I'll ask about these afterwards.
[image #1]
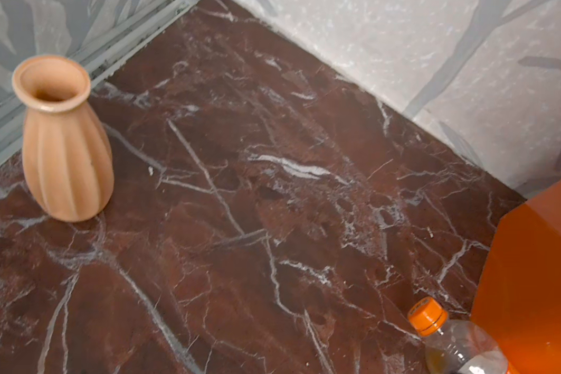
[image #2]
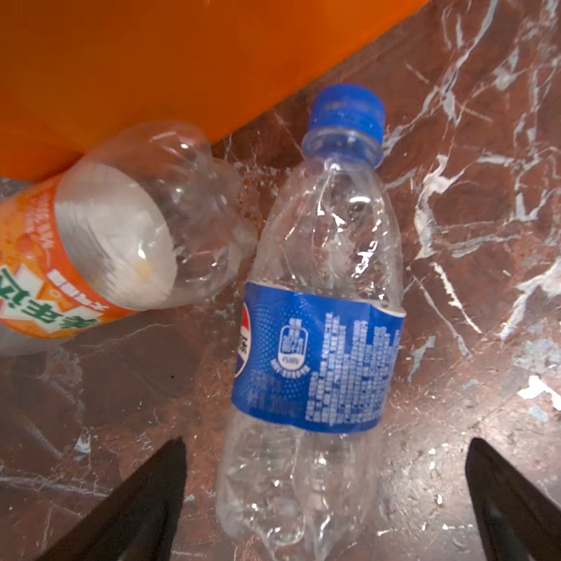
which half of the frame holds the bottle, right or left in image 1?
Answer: Right
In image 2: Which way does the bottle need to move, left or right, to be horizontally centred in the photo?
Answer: Right
